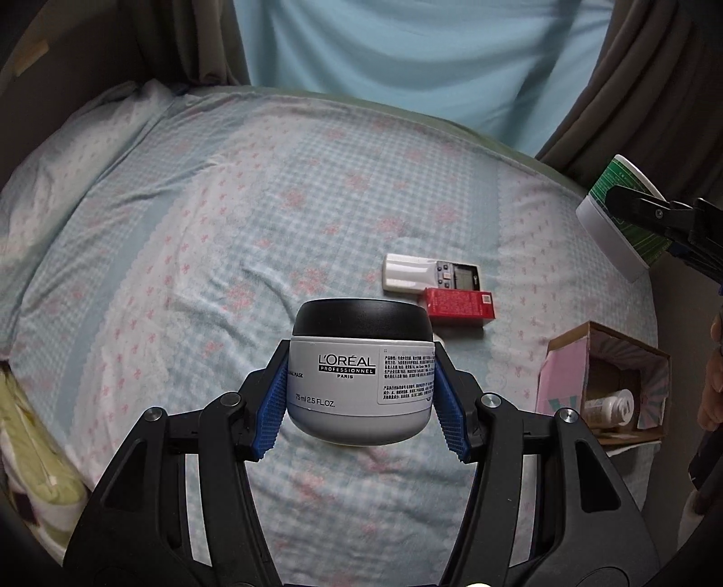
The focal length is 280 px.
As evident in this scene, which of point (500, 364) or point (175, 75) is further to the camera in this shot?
point (175, 75)

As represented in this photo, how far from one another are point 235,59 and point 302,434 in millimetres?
1133

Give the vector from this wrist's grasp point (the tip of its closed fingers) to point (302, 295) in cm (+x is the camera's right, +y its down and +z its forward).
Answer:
(-8.2, -0.9, 24.9)

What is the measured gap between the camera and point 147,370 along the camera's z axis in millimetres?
292

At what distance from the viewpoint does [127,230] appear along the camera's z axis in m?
0.393

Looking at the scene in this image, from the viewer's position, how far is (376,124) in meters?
0.575

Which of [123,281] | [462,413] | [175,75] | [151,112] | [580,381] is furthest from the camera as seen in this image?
[175,75]

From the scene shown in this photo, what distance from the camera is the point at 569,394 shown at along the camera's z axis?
273 mm

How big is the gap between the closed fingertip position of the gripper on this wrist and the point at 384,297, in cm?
26.3

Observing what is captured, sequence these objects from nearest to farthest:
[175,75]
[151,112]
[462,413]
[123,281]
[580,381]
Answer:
[462,413] < [580,381] < [123,281] < [151,112] < [175,75]

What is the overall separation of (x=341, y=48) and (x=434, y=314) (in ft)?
2.918

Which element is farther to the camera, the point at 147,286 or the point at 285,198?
the point at 285,198

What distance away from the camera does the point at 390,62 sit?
0.703 m

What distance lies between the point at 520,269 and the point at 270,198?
0.456 meters

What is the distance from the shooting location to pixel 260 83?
34.06 inches

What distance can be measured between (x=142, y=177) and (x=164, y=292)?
13.13 inches

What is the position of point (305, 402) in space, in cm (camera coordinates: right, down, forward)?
(-1.8, 3.9, 7.9)

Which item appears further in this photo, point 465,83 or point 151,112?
point 465,83

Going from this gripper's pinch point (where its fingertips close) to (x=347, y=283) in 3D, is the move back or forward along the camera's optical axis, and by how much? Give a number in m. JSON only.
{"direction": "forward", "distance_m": 0.264}

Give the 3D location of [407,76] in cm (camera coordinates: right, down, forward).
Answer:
(14.9, -65.4, 73.2)

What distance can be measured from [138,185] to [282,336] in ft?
1.608

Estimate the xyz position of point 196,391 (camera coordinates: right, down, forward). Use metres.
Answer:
(-0.216, 0.151, 0.295)

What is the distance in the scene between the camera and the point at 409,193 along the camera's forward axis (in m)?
0.486

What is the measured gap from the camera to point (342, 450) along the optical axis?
0.939 feet

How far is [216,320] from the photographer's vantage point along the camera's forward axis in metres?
0.344

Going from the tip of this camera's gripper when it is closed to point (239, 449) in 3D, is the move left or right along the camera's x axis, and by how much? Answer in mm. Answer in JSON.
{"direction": "left", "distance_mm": 32}

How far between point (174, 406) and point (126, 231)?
350mm
